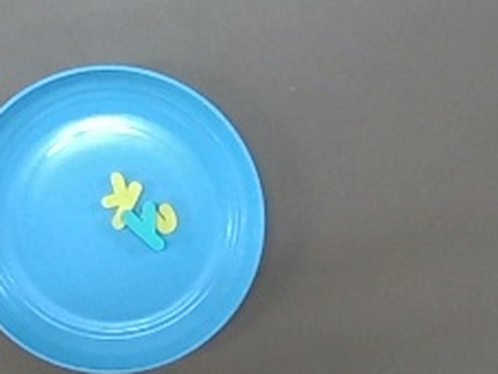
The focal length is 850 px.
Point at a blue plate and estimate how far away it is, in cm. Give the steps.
Location: (110, 197)
Edge pixels: (109, 66), (109, 372)
Apparent size = 372 - 66 = 306 px
Real size: about 19.7 cm
Depth = focal length * real size / apparent size = 850 * 19.7 / 306 = 54.7 cm
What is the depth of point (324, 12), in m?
0.552
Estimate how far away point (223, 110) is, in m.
0.557
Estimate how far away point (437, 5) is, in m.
0.552
